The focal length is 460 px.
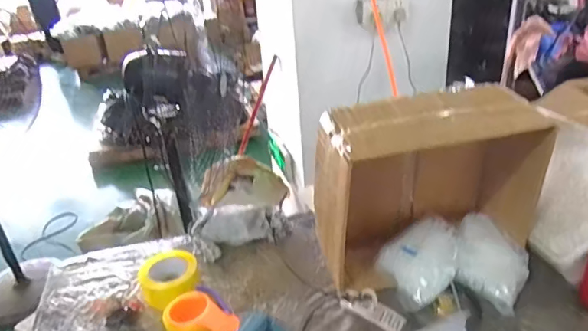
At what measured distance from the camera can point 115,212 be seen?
2316 mm

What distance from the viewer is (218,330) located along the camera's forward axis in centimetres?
80.7

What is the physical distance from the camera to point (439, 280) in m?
0.899

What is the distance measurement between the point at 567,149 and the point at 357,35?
2.639ft

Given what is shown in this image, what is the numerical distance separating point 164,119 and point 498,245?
93.9 cm

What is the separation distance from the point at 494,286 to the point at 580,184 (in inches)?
11.53

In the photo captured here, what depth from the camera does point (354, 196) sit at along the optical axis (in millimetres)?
965

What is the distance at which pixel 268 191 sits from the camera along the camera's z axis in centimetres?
202.1

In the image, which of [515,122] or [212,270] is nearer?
[515,122]

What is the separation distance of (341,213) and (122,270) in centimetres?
55.9

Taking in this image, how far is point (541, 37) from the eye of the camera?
8.427 ft

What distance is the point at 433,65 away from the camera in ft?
5.799

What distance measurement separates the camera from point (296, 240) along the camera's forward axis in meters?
1.088

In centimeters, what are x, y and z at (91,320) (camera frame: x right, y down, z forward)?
(-39.9, 30.6, 91.6)

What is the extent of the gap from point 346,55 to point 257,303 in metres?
0.994

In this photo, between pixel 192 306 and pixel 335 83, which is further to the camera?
pixel 335 83

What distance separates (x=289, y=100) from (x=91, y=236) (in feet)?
3.654

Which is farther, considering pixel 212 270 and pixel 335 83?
pixel 335 83

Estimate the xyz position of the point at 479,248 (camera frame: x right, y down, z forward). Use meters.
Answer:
(0.383, 0.171, 0.958)

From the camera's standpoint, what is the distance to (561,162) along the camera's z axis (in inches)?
40.52

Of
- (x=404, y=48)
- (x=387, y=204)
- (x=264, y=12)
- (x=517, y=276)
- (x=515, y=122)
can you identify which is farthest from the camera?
(x=264, y=12)

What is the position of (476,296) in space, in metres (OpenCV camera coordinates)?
(0.351, 0.252, 0.893)

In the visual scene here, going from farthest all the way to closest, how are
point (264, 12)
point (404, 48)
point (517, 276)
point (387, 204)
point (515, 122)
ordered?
point (264, 12), point (404, 48), point (387, 204), point (517, 276), point (515, 122)
